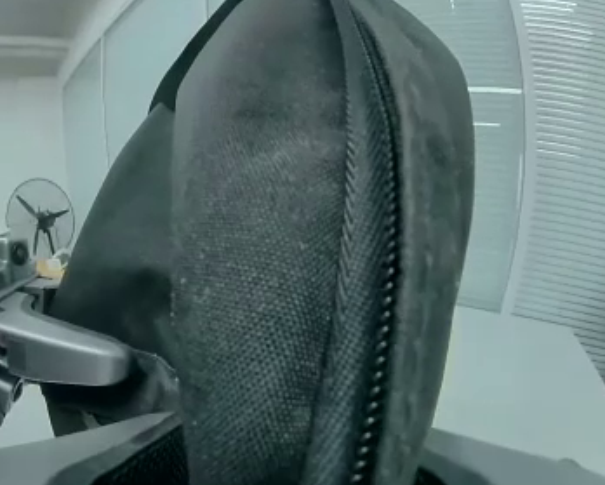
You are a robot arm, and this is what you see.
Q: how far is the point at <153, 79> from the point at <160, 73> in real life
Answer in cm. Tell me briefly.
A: approx 6.4 cm
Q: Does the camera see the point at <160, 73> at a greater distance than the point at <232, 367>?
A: yep
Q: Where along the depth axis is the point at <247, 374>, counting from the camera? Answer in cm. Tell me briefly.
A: Maybe 5.5 cm.
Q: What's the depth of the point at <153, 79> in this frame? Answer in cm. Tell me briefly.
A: Maybe 118.8 cm.
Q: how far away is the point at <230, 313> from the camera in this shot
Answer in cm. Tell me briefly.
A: 6.0 cm from the camera.
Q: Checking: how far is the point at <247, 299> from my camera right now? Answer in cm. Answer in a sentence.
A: The point at <247, 299> sits about 6.0 cm away.
